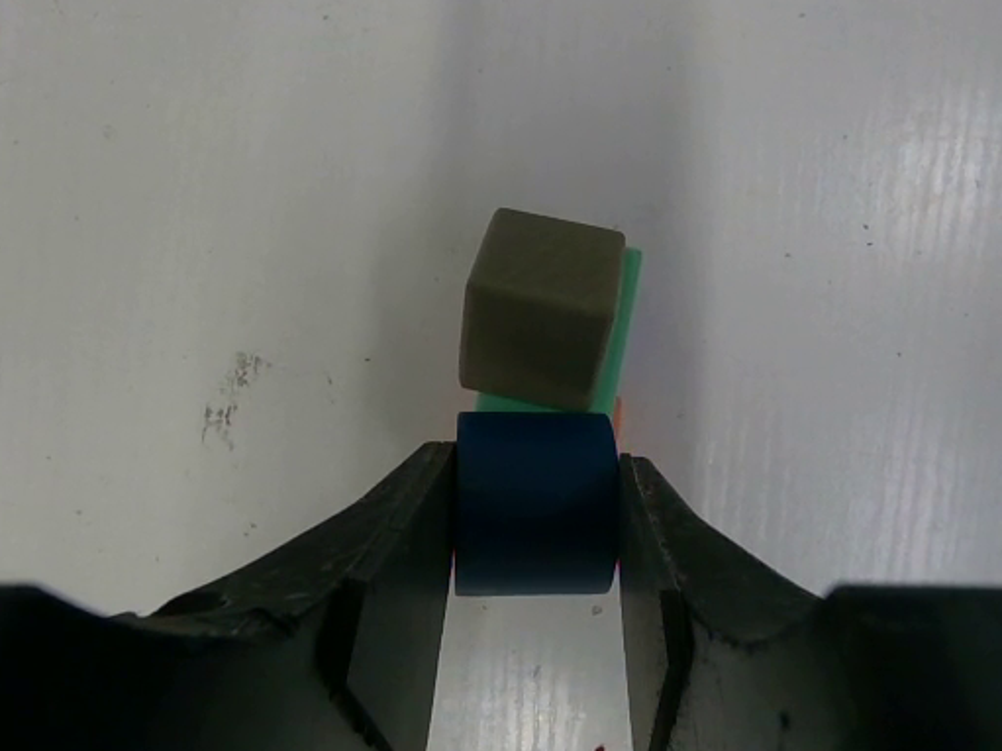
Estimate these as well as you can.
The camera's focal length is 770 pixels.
[request] In standard image coordinates, where y grows downward, which of the olive-grey block at pixel x=542, y=287 or the dark blue cube at pixel x=538, y=473 has the larger y value?
[reply] the dark blue cube
[request] After applying np.flipud to the image, which would appear lower, the dark blue cube at pixel x=538, y=473 or the olive-grey block at pixel x=542, y=287?
[reply] the olive-grey block
